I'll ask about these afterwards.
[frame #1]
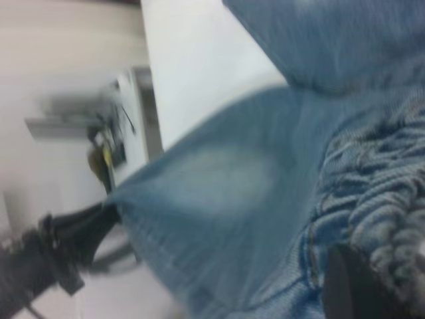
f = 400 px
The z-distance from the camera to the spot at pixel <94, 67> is 1115 mm.
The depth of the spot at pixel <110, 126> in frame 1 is 2545 mm.
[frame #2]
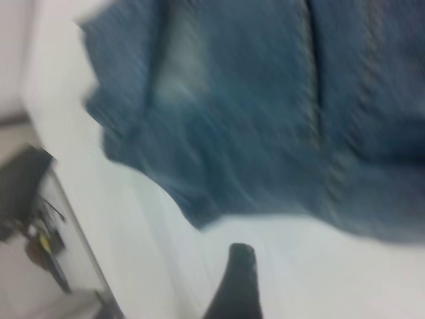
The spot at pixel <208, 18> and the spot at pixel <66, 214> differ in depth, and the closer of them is the spot at pixel <208, 18>.
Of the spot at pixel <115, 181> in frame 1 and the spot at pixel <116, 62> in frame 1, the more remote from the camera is the spot at pixel <115, 181> in frame 1.
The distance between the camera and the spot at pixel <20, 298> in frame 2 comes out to 3280 mm.
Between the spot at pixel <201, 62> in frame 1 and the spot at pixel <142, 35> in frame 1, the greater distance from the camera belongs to the spot at pixel <142, 35> in frame 1.
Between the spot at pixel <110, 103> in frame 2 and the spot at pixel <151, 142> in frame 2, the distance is 88 mm.
